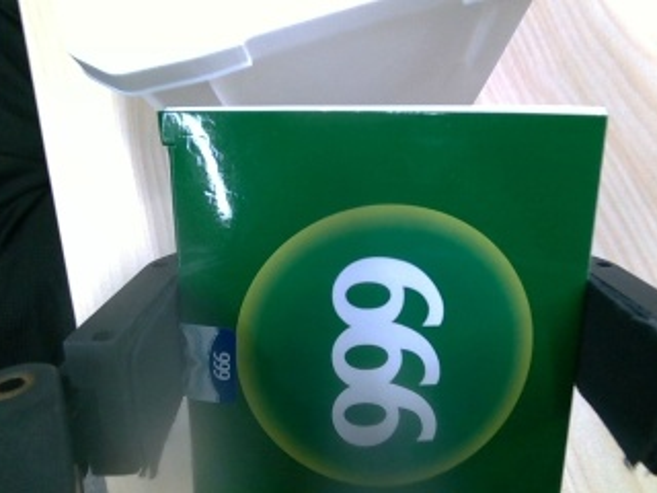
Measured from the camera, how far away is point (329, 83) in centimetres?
17.8

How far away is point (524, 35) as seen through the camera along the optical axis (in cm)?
27.5

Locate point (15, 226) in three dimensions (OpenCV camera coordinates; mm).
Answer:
(-236, -15, 338)

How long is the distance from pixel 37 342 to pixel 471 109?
0.355 metres

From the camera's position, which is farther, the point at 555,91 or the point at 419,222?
the point at 555,91

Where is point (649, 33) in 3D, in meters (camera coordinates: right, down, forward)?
(0.199, -0.132, 0.270)

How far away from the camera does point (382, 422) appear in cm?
8.4

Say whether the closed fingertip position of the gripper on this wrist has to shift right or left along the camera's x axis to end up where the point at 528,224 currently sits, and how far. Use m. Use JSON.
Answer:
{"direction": "right", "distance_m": 0.024}

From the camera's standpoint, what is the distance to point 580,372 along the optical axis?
0.276 ft

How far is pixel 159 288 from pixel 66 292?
295 mm

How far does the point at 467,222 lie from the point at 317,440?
50 mm

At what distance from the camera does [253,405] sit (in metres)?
0.086

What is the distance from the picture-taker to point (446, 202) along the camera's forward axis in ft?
0.252

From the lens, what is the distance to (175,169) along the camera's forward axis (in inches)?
3.12

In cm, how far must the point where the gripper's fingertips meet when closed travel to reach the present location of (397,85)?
11.8

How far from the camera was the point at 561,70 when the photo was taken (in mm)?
268

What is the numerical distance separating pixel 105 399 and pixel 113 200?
0.221 meters

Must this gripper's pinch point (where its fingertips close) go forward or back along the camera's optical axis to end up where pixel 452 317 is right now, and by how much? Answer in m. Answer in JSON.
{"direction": "back", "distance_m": 0.032}

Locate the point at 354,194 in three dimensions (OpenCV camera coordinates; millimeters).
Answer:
(5, -9, 78)

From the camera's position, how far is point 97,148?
269 millimetres

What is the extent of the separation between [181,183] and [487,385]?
67mm

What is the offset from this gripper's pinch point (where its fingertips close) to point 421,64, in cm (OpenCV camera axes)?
(2.8, -8.3, 7.4)

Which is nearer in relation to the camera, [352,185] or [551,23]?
[352,185]

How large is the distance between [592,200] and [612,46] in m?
0.260

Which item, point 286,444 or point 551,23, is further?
point 551,23
